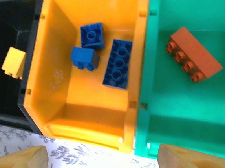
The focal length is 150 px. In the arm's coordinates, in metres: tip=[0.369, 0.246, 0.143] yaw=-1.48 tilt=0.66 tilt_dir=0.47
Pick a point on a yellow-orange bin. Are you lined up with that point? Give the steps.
Yellow-orange bin: pixel (88, 127)
Where the gripper would land if lowered vertically: (121, 137)
Gap right in the picture ≈ -0.042 m
Gap up in the picture ≈ 0.011 m
Picture right, in the arm's axes = (cos(yaw), sin(yaw)) = (cos(-1.48), sin(-1.48)) = (0.091, -0.996)
Picture up, in the arm's axes = (-sin(yaw), cos(yaw)) = (0.996, 0.091)
Move = gap right × picture right + gap up × picture up = -0.042 × (0.091, -0.996) + 0.011 × (0.996, 0.091) = (0.007, 0.043) m
Target = tip + move = (0.369, 0.246) + (0.007, 0.043) = (0.376, 0.289) m
Distance to move = √(0.007² + 0.043²) = 0.044 m
Lined up (within 0.02 m)? 0.044 ≥ 0.02, so no
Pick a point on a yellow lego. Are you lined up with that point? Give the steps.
Yellow lego: pixel (13, 63)
Where the gripper would land if lowered vertically: (121, 137)
Gap right in the picture ≈ -0.164 m
Gap up in the picture ≈ 0.108 m
Picture right, in the arm's axes = (cos(yaw), sin(yaw)) = (cos(-1.48), sin(-1.48)) = (0.091, -0.996)
Picture up, in the arm's axes = (-sin(yaw), cos(yaw)) = (0.996, 0.091)
Move = gap right × picture right + gap up × picture up = -0.164 × (0.091, -0.996) + 0.108 × (0.996, 0.091) = (0.093, 0.173) m
Target = tip + move = (0.369, 0.246) + (0.093, 0.173) = (0.462, 0.419) m
Distance to move = √(0.093² + 0.173²) = 0.196 m
Lined up (within 0.02 m)? 0.196 ≥ 0.02, so no
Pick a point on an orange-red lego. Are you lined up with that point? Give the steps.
Orange-red lego: pixel (190, 54)
Where the gripper would land if lowered vertically: (121, 137)
Gap right in the picture ≈ 0.080 m
Gap up in the picture ≈ 0.089 m
Picture right, in the arm's axes = (cos(yaw), sin(yaw)) = (cos(-1.48), sin(-1.48)) = (0.091, -0.996)
Picture up, in the arm's axes = (-sin(yaw), cos(yaw)) = (0.996, 0.091)
Move = gap right × picture right + gap up × picture up = 0.080 × (0.091, -0.996) + 0.089 × (0.996, 0.091) = (0.096, -0.072) m
Target = tip + move = (0.369, 0.246) + (0.096, -0.072) = (0.465, 0.174) m
Distance to move = √(0.096² + (-0.072)²) = 0.120 m
Lined up (within 0.02 m)? 0.120 ≥ 0.02, so no
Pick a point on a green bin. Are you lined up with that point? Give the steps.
Green bin: pixel (178, 118)
Where the gripper would land if lowered vertically: (121, 137)
Gap right in the picture ≈ 0.067 m
Gap up in the picture ≈ 0.019 m
Picture right, in the arm's axes = (cos(yaw), sin(yaw)) = (cos(-1.48), sin(-1.48)) = (0.091, -0.996)
Picture up, in the arm's axes = (-sin(yaw), cos(yaw)) = (0.996, 0.091)
Move = gap right × picture right + gap up × picture up = 0.067 × (0.091, -0.996) + 0.019 × (0.996, 0.091) = (0.025, -0.065) m
Target = tip + move = (0.369, 0.246) + (0.025, -0.065) = (0.394, 0.181) m
Distance to move = √(0.025² + (-0.065)²) = 0.070 m
Lined up (within 0.02 m)? 0.070 ≥ 0.02, so no
